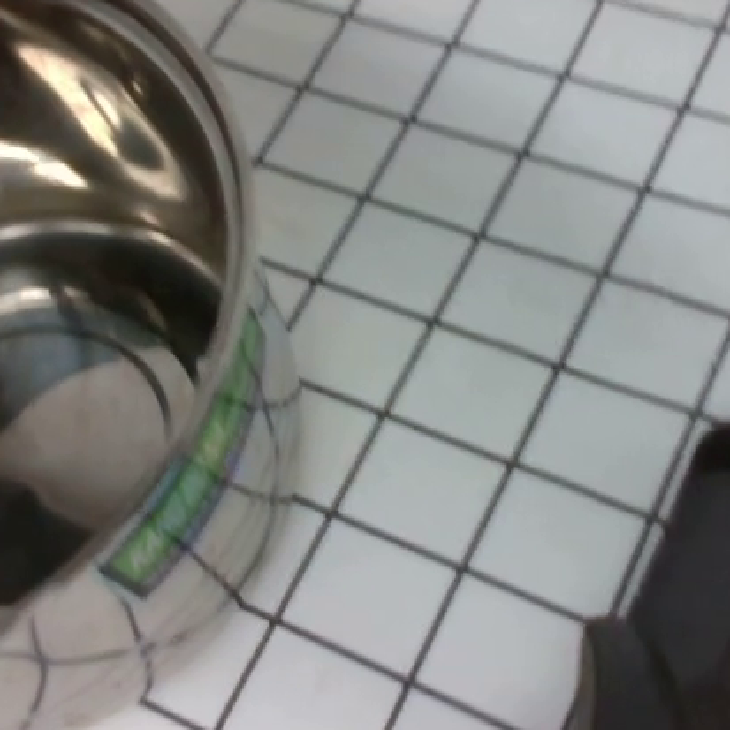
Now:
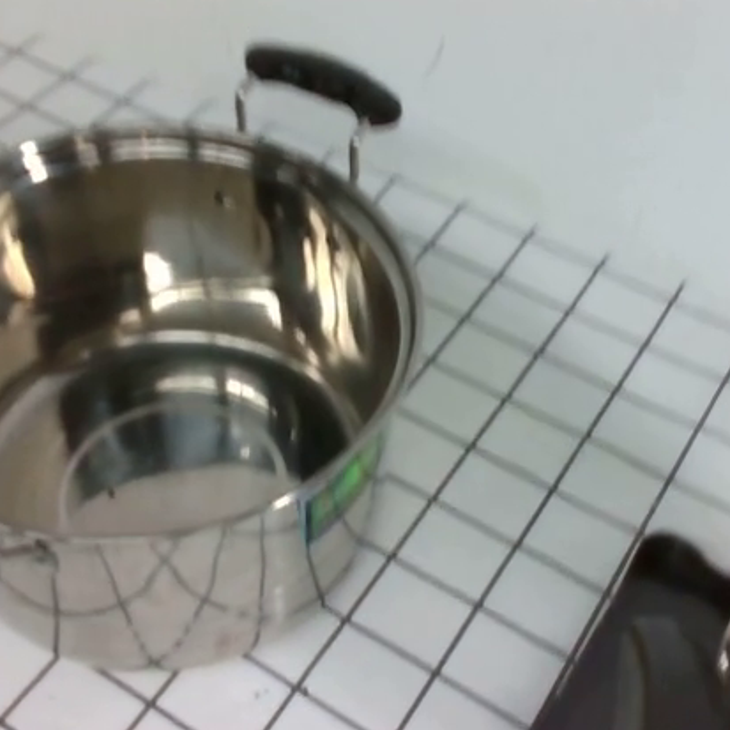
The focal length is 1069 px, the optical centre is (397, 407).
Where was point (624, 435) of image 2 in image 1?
[662, 260]
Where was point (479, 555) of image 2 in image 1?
[459, 489]
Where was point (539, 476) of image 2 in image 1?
[538, 348]
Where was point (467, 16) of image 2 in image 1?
out of view
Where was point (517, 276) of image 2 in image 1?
[479, 38]
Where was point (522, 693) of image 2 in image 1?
[539, 694]
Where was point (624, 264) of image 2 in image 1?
out of view
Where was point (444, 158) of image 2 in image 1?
out of view
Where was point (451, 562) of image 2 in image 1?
[420, 507]
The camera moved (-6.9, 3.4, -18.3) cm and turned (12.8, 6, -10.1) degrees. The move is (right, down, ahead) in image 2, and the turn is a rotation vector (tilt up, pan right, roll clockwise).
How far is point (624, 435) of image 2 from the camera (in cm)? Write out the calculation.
Match in image 1: (662, 260)
Lens distortion: small
With the camera's turn undone = (662, 260) rotated by (-12.8, -6, 10.1) degrees = (546, 537)
Shift in y = 537 - 435 = 102 px
Pixels from centre = 537 - 407 = 130 px
Depth = (focal length * move down - pixels from centre * move ahead) / shift = (1069 * 3.4 - 130 * (-18.3)) / 102 = (3634.6 - (-2379)) / 102 = 6013.6 / 102 = 59.0 cm
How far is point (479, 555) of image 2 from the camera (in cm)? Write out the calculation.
Match in image 1: (459, 489)
Lens distortion: small
With the camera's turn undone = (459, 489) rotated by (-12.8, -6, 10.1) degrees = (310, 737)
Shift in y = 737 - 555 = 182 px
Pixels from centre = 737 - 407 = 330 px
Depth = (focal length * move down - pixels from centre * move ahead) / shift = (1069 * 3.4 - 330 * (-18.3)) / 182 = (3634.6 - (-6039)) / 182 = 9673.6 / 182 = 53.2 cm
